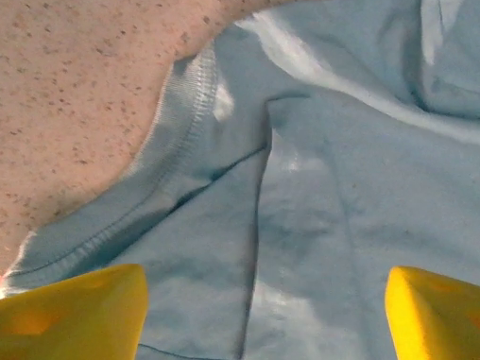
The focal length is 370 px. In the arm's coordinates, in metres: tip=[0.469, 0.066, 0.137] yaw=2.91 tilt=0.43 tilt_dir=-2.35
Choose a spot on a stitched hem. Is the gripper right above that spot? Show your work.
Stitched hem: at (190, 102)
Spot straight below the gripper: (217, 186)
Error right in the picture ~ -0.015 m
Error up in the picture ~ 0.049 m
Picture right, in the arm's axes = (cos(yaw), sin(yaw)) = (cos(2.91), sin(2.91)) = (-0.973, 0.230)
Picture up, in the arm's axes = (-sin(yaw), cos(yaw)) = (-0.230, -0.973)
Move = error right * picture right + error up * picture up = -0.015 * (-0.973, 0.230) + 0.049 * (-0.230, -0.973) = (0.003, -0.051) m
Goal = tip + move = (0.469, 0.066) + (0.003, -0.051) = (0.472, 0.015) m
Length of the move = sqrt(0.003**2 + (-0.051)**2) = 0.051 m
Lined up (within 0.02 m)? 0.051 >= 0.02, so no
